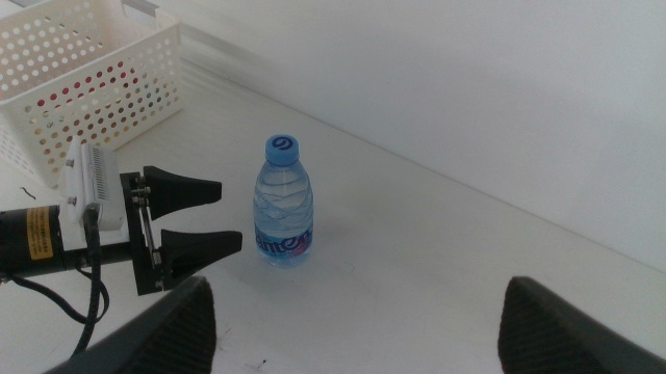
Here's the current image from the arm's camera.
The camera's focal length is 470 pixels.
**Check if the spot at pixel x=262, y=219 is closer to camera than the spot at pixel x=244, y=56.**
Yes.

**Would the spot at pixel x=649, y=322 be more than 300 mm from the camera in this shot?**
Yes.

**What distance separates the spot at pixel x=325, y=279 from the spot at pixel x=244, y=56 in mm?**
About 400 mm.

